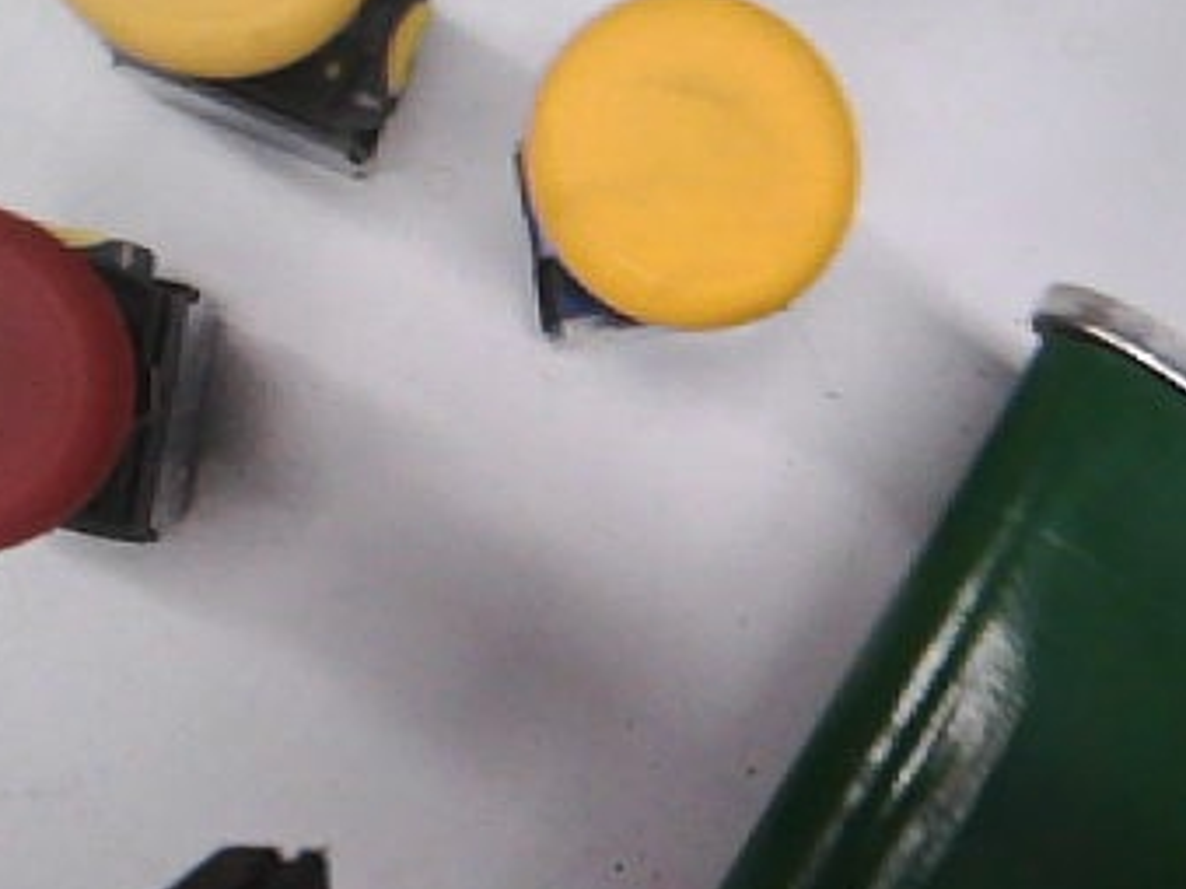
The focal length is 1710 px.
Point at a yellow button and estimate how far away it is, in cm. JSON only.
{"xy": [694, 145], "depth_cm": 19.5}
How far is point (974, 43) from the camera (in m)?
0.27
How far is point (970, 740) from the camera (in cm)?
20.5
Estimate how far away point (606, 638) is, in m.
0.27
